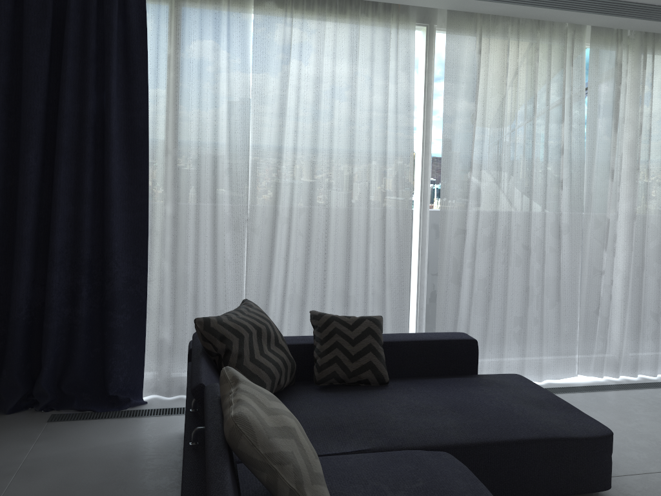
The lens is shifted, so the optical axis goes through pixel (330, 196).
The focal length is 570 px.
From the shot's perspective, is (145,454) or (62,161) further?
(62,161)

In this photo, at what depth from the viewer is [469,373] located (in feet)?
10.8

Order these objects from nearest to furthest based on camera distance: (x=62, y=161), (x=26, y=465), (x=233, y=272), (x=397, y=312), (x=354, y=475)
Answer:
(x=354, y=475) < (x=26, y=465) < (x=62, y=161) < (x=233, y=272) < (x=397, y=312)

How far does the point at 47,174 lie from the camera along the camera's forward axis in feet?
11.0

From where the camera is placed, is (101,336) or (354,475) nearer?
(354,475)

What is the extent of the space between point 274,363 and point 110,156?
1.59m

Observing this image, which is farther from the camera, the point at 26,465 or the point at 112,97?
the point at 112,97

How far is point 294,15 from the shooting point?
3.70m

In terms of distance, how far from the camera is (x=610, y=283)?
4176mm

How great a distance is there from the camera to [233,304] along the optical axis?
3625mm

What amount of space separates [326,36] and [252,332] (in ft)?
6.65

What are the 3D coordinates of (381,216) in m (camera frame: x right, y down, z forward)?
(0.34, 0.13, 3.80)

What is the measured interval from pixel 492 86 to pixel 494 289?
4.63 feet

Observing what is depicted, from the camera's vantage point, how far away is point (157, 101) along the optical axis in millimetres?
3478

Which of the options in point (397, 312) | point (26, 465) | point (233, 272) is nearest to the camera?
point (26, 465)

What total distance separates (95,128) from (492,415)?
8.75ft

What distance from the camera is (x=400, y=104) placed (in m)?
3.86

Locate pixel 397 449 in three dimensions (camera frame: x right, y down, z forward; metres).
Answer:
(0.27, 1.02, 2.30)

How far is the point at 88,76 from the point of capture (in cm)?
331

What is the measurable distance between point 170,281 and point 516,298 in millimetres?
2369

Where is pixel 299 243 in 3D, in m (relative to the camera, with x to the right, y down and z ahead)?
(-0.20, 0.30, 3.72)

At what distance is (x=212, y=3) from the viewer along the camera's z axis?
11.6 ft

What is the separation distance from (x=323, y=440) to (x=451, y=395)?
804 mm
